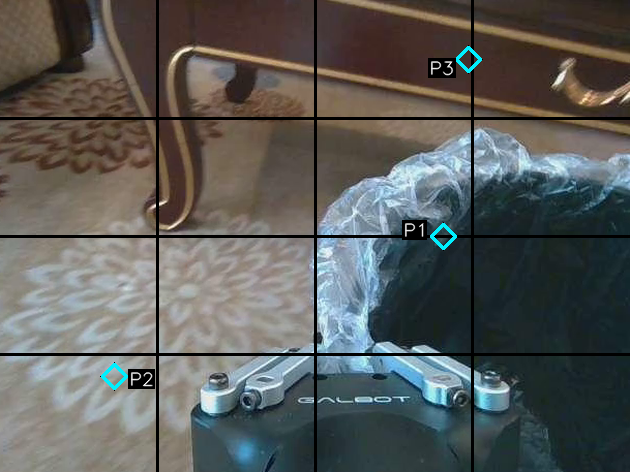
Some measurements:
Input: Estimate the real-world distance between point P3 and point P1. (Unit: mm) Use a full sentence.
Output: Between point P3 and point P1, the distance is 442 millimeters.
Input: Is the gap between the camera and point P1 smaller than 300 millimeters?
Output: yep
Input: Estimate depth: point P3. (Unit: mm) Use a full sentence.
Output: Along the camera's viewing axis, point P3 is 552 millimeters out.
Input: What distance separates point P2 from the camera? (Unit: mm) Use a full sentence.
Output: The depth at point P2 is 493 millimeters.
